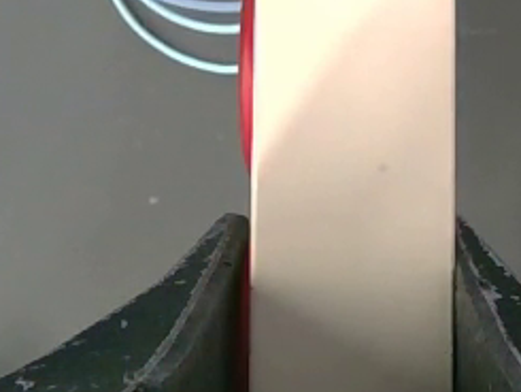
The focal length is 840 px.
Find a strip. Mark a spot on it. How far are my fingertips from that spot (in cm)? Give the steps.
Where the fingertips would meet: at (346, 238), depth ≈ 14.9 cm
Strip: at (351, 363), depth ≈ 11.6 cm
Forward = object depth - fingertip depth = 11.6 - 14.9 = -3.3 cm
Right of the fingertips ≈ 0.2 cm
Down from the fingertips ≈ 1.3 cm
Total distance = √(forward² + right² + down²) = √((-3.3)² + 0.2² + 1.3²) = 3.6 cm
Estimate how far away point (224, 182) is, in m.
0.289
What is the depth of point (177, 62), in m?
0.308
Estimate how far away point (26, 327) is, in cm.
31.5
